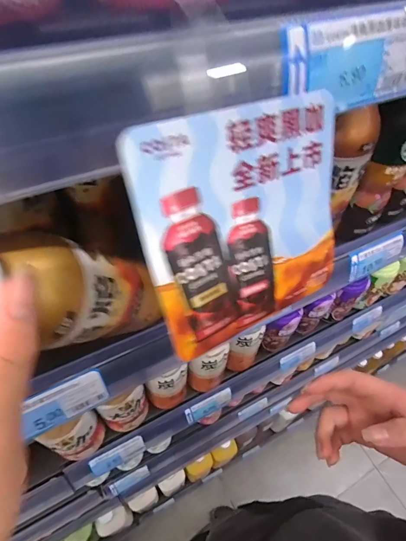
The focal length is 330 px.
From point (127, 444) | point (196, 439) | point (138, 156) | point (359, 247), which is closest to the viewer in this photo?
point (138, 156)

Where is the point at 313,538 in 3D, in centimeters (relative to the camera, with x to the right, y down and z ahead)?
(10.1, 24.6, 30.4)

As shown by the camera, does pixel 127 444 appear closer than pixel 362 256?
No

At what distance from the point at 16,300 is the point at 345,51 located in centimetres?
17.4

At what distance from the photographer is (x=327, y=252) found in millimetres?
146

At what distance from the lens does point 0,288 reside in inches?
5.02

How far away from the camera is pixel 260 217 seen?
0.125 m

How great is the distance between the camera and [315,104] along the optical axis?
0.385ft

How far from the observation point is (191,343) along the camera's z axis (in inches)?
4.84

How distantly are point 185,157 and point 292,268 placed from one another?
0.066 m

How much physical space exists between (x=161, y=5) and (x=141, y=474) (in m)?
0.814

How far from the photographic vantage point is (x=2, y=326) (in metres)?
0.124

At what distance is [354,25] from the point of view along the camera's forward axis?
0.142 meters

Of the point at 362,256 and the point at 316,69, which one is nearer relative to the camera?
the point at 316,69

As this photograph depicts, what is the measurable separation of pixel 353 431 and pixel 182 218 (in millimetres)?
330

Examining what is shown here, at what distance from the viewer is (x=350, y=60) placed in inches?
5.82

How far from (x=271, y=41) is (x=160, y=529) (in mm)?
1476

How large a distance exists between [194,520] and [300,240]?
1441 millimetres

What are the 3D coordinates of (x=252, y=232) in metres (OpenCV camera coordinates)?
(0.019, -0.014, 0.125)

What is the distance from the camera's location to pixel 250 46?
0.425 feet

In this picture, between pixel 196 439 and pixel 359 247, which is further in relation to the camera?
pixel 196 439

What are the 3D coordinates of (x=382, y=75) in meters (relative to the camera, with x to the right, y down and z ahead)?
(0.087, -0.094, 0.160)

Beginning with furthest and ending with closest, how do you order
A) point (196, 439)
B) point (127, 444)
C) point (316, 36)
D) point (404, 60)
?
point (196, 439) → point (127, 444) → point (404, 60) → point (316, 36)
